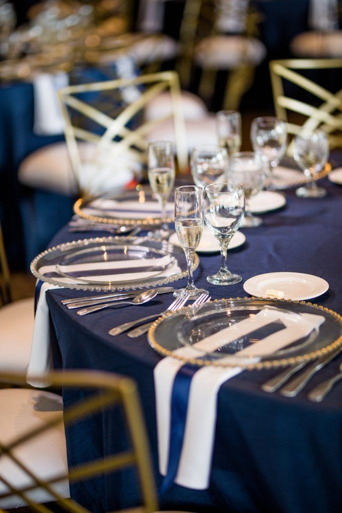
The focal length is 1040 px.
<question>Report the point-to-point distance between the champagne flute at x=189, y=230 and the clear glass charger plate at x=109, y=257.</question>
<answer>around 0.27 meters</answer>
<question>Report the point-to-point distance between the butter knife at x=112, y=295 and the white dinner plate at x=286, y=284.</question>
<answer>around 0.32 meters</answer>
<question>Report the point-to-point distance between the spot at pixel x=161, y=277 and the spot at pixel x=140, y=294.</question>
<answer>around 0.08 meters</answer>
